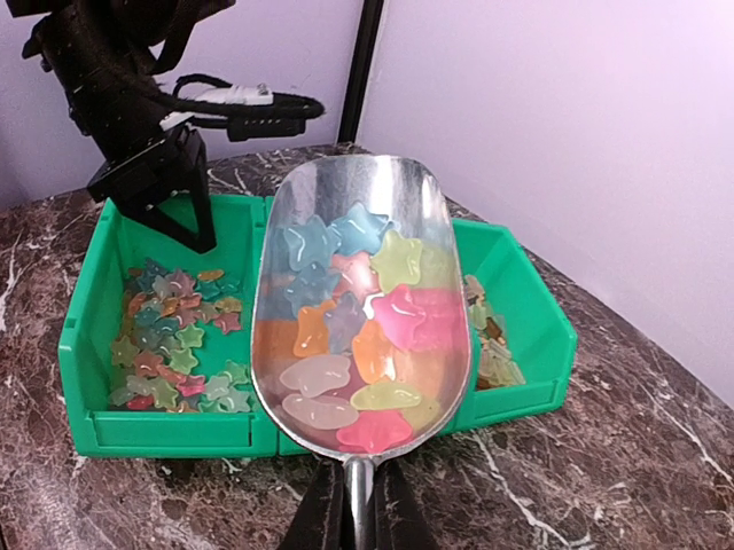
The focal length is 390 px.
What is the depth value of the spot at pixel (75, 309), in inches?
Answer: From where the picture was taken, the spot at pixel (75, 309) is about 7.0in away.
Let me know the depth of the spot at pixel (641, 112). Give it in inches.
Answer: The z-distance from the camera to the spot at pixel (641, 112) is 16.1in.
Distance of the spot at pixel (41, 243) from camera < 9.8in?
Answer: No
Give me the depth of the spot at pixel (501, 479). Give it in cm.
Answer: From the viewpoint of this photo, the spot at pixel (501, 479) is 26.8cm away.
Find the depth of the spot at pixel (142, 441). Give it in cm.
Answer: The estimated depth of the spot at pixel (142, 441) from the camera is 18.1cm.
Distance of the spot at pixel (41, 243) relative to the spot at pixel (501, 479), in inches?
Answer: The real-world distance between the spot at pixel (501, 479) and the spot at pixel (41, 243) is approximately 21.6in.
